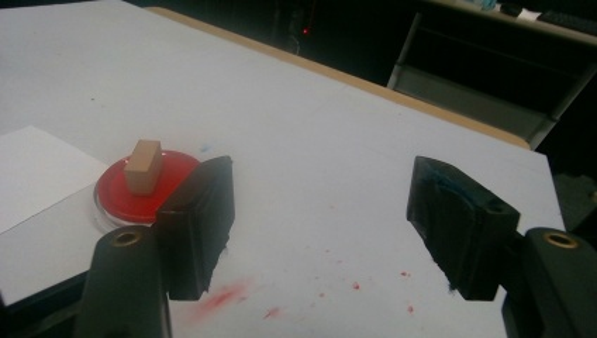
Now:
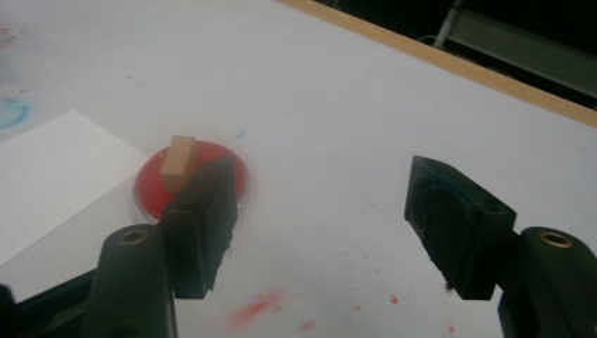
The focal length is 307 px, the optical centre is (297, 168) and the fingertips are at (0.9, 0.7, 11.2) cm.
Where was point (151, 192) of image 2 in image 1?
[113, 194]
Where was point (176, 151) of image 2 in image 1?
[141, 153]
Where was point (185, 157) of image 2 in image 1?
[150, 159]
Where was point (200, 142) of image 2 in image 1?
[165, 151]
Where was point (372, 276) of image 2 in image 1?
[335, 267]
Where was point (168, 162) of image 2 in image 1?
[132, 164]
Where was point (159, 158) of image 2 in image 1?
[123, 163]
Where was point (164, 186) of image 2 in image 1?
[128, 189]
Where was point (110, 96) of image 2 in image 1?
[72, 114]
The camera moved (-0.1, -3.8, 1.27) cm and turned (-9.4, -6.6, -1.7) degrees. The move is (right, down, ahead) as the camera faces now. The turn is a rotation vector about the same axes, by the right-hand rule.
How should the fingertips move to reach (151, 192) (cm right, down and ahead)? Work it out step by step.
In image 1: (113, 194)
Lens distortion: small
Without the rotation = (113, 194) rotated by (9.4, 6.6, 1.7) degrees = (158, 139)
Shift in y = 139 − 192 = -53 px
Pixels from centre = 139 − 168 = -29 px
Depth = (focal length × move down − pixels from centre × move ahead) ÷ shift = (307 × (-3.8) − (-29) × 1.27) ÷ (-53) = (-1166.6 − (-36.83)) ÷ (-53) = -1129.77 ÷ (-53) = 21.3 cm
Right of the camera = (x − centre x) × depth ÷ focal length = (151 − 297) × 21.3 ÷ 307 = -10.1 cm
Down from the camera = (y − centre y) × depth ÷ focal length = (192 − 168) × 21.3 ÷ 307 = 1.7 cm
Offset = (right, down, depth) − fingertips = (-10.1, 1.7, 21.3) − (0.9, 0.7, 11.2) = (-11.0, 1.0, 10.1) cm
Between the fingers? no
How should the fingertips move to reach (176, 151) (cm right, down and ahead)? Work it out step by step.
In image 1: (141, 153)
Lens distortion: small
Without the rotation = (141, 153) rotated by (9.4, 6.6, 1.7) degrees = (182, 100)
Shift in y = 100 − 151 = -51 px
Pixels from centre = 100 − 168 = -68 px
Depth = (focal length × move down − pixels from centre × move ahead) ÷ shift = (307 × (-3.8) − (-68) × 1.27) ÷ (-51) = (-1166.6 − (-86.36)) ÷ (-51) = -1080.24 ÷ (-51) = 21.2 cm
Right of the camera = (x − centre x) × depth ÷ focal length = (176 − 297) × 21.2 ÷ 307 = -8.4 cm
Down from the camera = (y − centre y) × depth ÷ focal length = (151 − 168) × 21.2 ÷ 307 = -1.2 cm
Offset = (right, down, depth) − fingertips = (-8.4, -1.2, 21.2) − (0.9, 0.7, 11.2) = (-9.3, -1.9, 10.0) cm
Between the fingers? no
